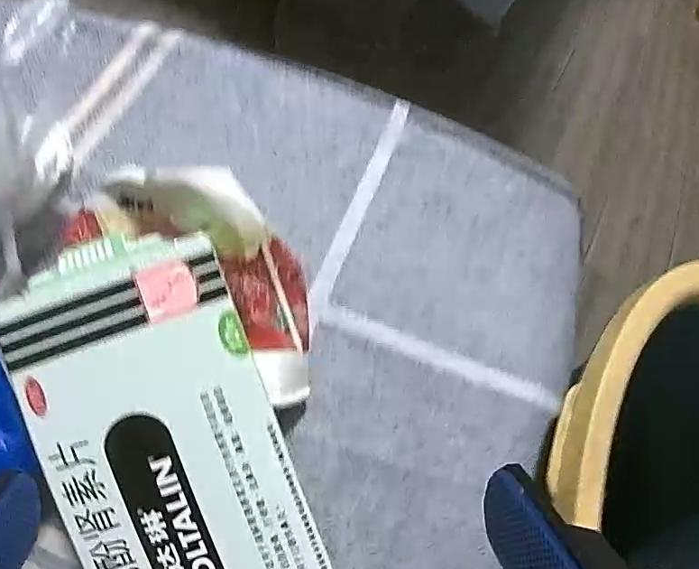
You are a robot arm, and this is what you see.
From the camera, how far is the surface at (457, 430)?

It's about 20.1 centimetres away.

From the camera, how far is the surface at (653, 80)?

It's about 79.2 centimetres away.

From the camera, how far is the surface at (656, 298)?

It's about 21.5 centimetres away.

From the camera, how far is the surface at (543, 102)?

It's about 65.9 centimetres away.

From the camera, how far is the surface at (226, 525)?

It's about 14.3 centimetres away.

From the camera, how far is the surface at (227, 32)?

It's about 56.4 centimetres away.

